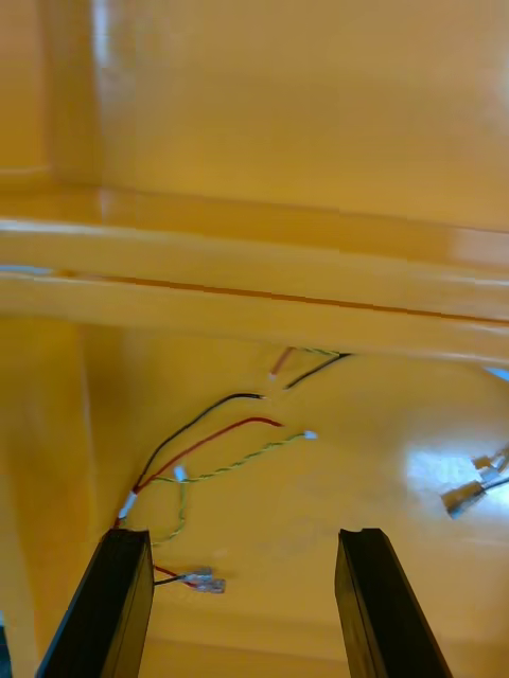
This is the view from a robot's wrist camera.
What is the distance between the camera and the spot at column 136, row 456?
a) 9.2 inches b) 5.3 inches
-> a) 9.2 inches
What is the distance between the camera and the spot at column 209, row 120?
a) 3.6 inches b) 6.5 inches
-> b) 6.5 inches
What is the distance between the camera and the spot at column 346, row 525?
a) 2.4 inches b) 4.8 inches c) 1.2 inches d) 9.6 inches
-> d) 9.6 inches
What is the distance between the camera and the spot at column 214, row 393?
a) 8.4 inches b) 64.7 inches c) 32.8 inches d) 16.6 inches
-> a) 8.4 inches
What is the distance between the camera and the spot at column 458, row 71?
a) 9.1 inches b) 13.9 inches c) 6.0 inches
-> c) 6.0 inches
